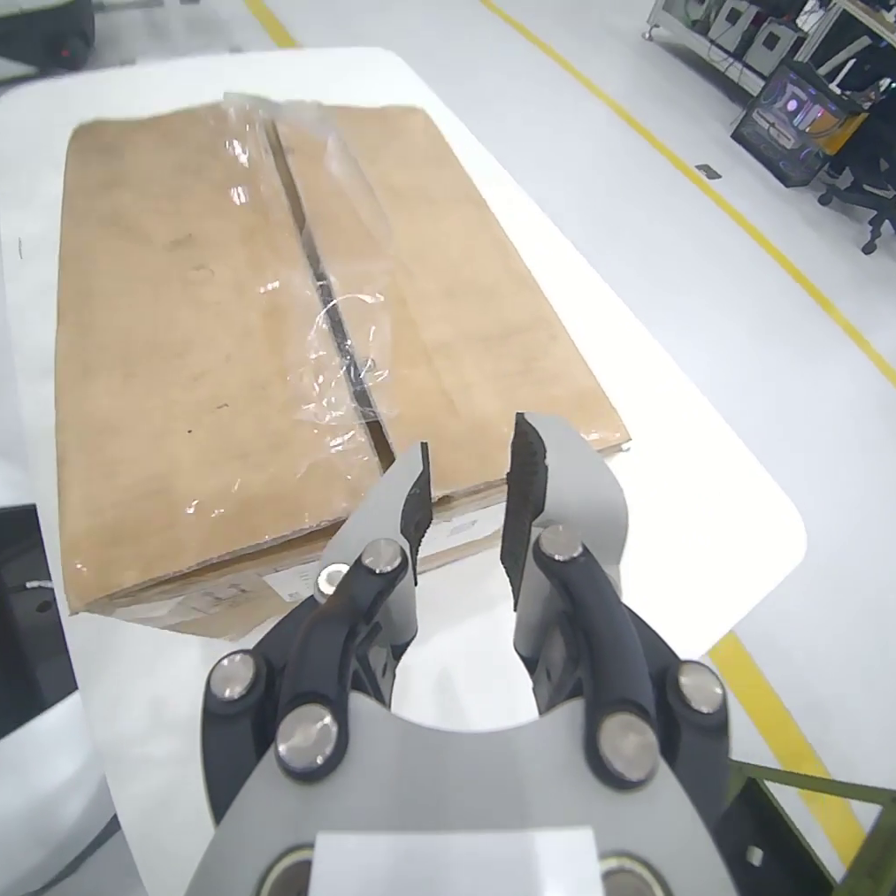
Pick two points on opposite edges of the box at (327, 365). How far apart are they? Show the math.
Real span ≈ 25.2 cm
Opposite edges: (55, 374), (581, 357)
Span in the image = √((581 − 55)² + (374 − 357)²) = 526 px
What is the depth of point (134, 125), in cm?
25.5
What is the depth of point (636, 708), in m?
0.061
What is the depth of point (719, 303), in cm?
153.5
